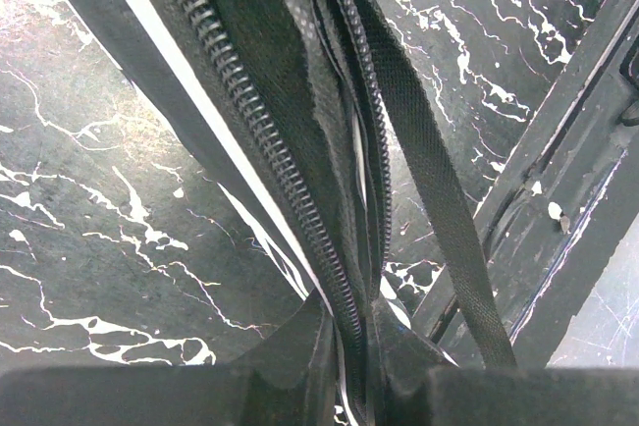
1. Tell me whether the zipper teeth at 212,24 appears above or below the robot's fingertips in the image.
Above.
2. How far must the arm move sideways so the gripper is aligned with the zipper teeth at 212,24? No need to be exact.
Left 2 centimeters.
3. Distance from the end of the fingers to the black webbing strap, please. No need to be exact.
8 centimeters.
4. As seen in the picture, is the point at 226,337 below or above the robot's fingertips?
Below.
